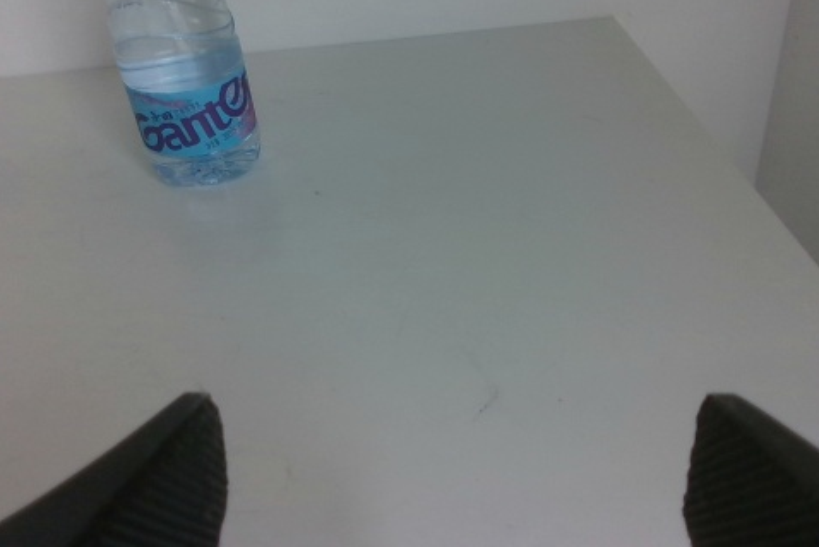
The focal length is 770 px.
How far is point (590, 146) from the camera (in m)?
0.474
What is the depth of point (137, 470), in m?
0.090
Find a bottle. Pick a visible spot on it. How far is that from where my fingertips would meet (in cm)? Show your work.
Where the fingertips would meet: at (454, 451), depth ~ 11.9 cm
Bottle: at (172, 23), depth ~ 40.6 cm
Forward = object depth - fingertip depth = 40.6 - 11.9 = 28.7 cm
Right of the fingertips ~ -13.0 cm
Down from the fingertips ~ -14.6 cm
Total distance = sqrt(forward**2 + right**2 + down**2) = sqrt(28.7**2 + (-13.0)**2 + (-14.6)**2) = 34.7 cm
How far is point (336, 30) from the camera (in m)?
0.633
